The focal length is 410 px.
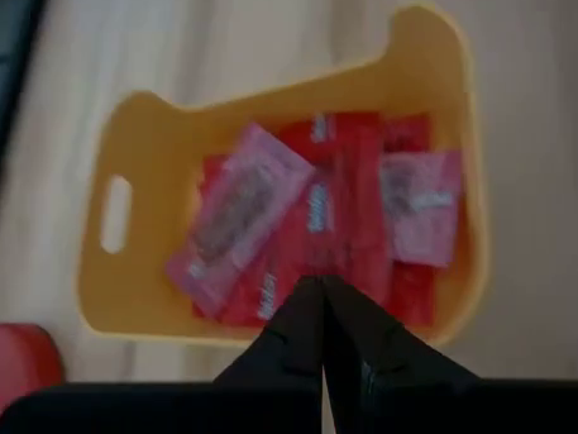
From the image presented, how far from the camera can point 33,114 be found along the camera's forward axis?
447 millimetres

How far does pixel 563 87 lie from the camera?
0.208 metres

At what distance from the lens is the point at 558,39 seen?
0.708 ft

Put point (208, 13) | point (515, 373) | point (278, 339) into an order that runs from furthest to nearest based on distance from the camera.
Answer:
1. point (208, 13)
2. point (515, 373)
3. point (278, 339)

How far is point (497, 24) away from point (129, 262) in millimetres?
255

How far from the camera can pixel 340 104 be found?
0.235 m

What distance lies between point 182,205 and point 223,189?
51mm

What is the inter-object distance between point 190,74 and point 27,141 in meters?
0.229

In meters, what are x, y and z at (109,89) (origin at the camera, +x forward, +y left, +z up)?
(0.391, 0.174, 0.124)

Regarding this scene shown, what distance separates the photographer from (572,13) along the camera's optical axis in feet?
0.708

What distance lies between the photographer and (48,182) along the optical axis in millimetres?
399

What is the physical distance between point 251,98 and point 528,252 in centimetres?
16.5

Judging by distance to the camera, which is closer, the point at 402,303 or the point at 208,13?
the point at 402,303

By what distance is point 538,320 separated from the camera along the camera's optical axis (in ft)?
0.617

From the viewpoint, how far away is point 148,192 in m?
0.268

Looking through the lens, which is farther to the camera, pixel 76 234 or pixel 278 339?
pixel 76 234

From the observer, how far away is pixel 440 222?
0.625ft

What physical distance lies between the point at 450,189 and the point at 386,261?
0.146ft

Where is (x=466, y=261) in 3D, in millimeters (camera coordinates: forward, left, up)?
(197, -84, -21)

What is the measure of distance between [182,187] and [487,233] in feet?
0.691

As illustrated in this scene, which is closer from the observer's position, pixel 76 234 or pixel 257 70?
pixel 257 70

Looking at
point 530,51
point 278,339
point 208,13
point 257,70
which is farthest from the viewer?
point 208,13

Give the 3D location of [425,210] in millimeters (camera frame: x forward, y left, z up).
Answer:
(196, -65, 3)
